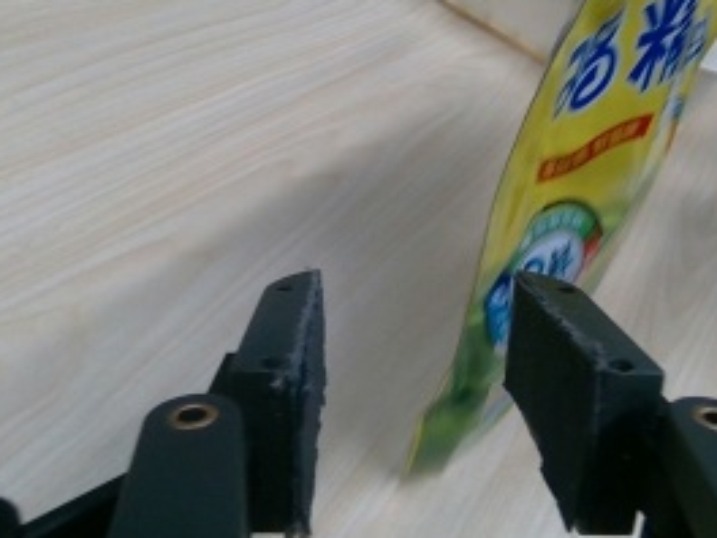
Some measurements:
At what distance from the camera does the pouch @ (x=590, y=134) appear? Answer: 15.3 cm
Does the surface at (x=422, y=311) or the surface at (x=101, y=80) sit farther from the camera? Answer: The surface at (x=101, y=80)
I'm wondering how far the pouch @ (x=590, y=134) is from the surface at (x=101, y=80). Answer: 24.1 cm
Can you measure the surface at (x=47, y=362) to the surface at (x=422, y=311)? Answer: 13.9 cm
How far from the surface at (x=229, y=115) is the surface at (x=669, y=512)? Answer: 27.5 cm
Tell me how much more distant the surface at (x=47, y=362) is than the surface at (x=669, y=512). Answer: 12.4 cm
